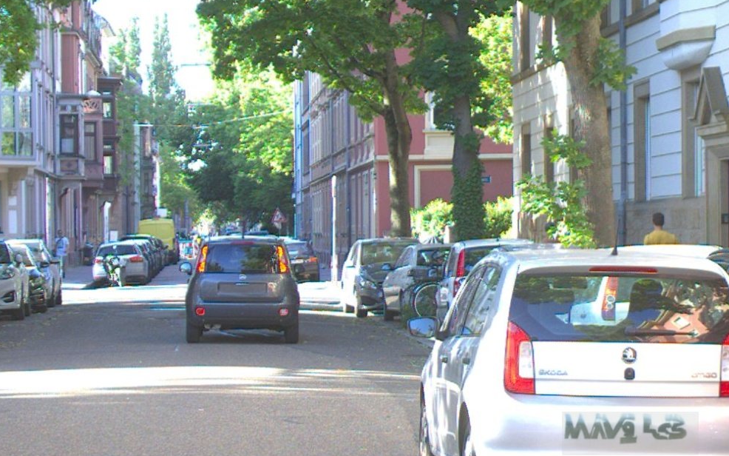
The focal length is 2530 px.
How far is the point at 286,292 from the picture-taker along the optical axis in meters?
35.2

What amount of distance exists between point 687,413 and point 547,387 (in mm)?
736

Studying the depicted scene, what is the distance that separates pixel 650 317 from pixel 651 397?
41 centimetres

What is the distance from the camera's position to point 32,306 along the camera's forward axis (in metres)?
47.1

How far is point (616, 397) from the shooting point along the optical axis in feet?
43.0

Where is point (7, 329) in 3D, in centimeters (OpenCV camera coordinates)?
(-558, 156, 3962)

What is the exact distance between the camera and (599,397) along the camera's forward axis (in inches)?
516

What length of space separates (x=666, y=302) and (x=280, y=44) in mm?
42258

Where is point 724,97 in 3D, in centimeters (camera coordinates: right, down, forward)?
(508, -183, 3576)

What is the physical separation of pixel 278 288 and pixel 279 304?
0.77 feet

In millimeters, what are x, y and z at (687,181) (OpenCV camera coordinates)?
(5088, -721, 39854)

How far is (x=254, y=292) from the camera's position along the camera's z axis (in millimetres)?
35060

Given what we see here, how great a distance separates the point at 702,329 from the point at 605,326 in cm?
55

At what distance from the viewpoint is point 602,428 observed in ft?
41.8

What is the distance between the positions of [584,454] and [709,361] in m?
0.83

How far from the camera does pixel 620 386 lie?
42.9 feet

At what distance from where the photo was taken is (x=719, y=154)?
126 ft

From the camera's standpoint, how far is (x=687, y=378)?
1310cm
